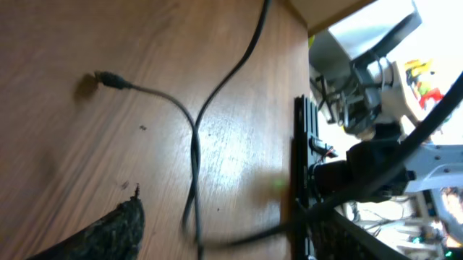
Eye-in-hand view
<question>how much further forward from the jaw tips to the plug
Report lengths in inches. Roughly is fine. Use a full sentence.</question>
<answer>Along the tool axis, the plug sits beyond the tool tip by 7 in.</answer>
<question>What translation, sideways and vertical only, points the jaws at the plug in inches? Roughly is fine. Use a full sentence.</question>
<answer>Along its own axes, the gripper should go toward the plug by 5 in to the left and 0 in up.</answer>
